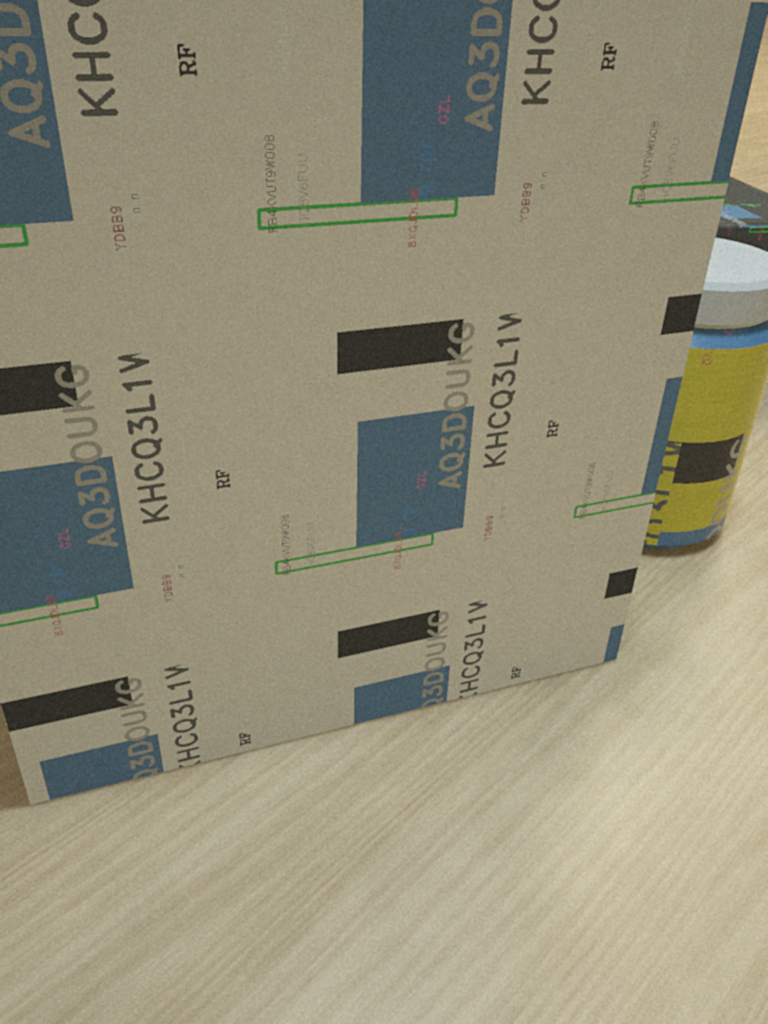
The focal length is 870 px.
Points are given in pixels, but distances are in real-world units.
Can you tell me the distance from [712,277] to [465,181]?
0.132 metres

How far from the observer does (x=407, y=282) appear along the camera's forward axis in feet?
0.598

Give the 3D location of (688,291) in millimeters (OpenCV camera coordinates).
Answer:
(73, -53, 209)

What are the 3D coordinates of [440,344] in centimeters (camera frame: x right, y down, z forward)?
(1.3, -3.7, 19.3)

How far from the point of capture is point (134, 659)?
0.210 meters

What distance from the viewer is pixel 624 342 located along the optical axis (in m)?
0.210

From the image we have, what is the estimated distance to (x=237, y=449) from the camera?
0.621 ft

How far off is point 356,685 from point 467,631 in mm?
34

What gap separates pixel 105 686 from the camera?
21.1 centimetres

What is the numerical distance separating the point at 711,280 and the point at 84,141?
197 mm

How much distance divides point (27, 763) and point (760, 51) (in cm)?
233.4

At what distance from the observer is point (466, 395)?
7.97 inches

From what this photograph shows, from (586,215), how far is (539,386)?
40 mm

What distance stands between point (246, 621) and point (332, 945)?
7.6cm

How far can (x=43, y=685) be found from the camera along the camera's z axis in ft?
0.672

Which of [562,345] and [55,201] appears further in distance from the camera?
[562,345]

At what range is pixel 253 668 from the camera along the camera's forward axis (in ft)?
0.737

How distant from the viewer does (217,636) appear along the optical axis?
0.706 ft

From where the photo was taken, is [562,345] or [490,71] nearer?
[490,71]

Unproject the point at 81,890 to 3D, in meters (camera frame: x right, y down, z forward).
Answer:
(-0.071, 0.089, 0.205)
